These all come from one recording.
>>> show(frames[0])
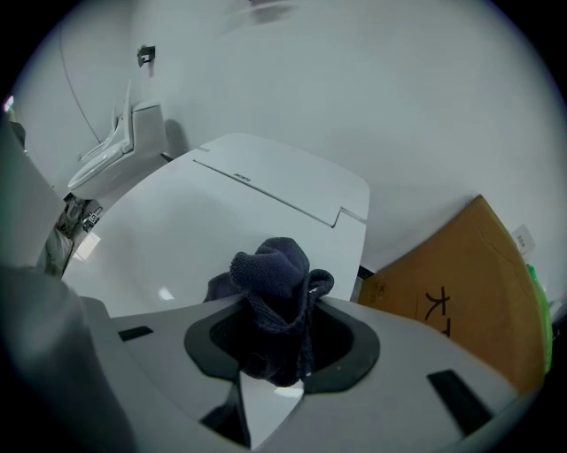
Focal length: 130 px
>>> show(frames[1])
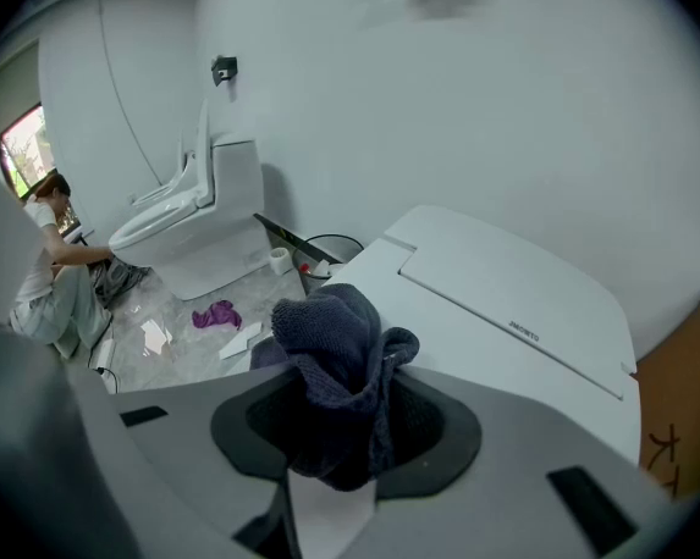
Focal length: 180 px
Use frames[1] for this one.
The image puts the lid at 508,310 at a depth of 14cm.
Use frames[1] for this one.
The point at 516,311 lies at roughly 14cm from the camera.
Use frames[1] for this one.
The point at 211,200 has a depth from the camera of 59cm.
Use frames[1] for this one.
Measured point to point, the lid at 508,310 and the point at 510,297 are 2cm apart.
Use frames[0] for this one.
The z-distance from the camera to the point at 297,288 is 9cm.
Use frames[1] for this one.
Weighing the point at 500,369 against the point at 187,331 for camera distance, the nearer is the point at 500,369.
